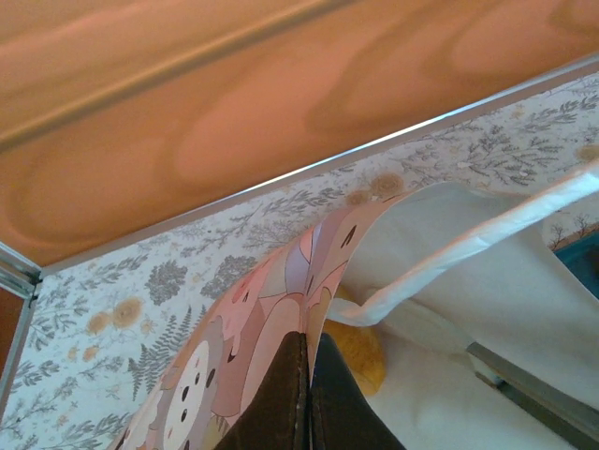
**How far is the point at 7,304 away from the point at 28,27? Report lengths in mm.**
~399 mm

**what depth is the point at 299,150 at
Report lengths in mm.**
~521 mm

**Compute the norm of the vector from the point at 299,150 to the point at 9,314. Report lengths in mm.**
~484 mm

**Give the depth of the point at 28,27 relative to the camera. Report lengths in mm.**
~348 mm

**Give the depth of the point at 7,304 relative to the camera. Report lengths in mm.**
~535 mm

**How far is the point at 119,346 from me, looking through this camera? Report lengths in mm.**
~420 mm

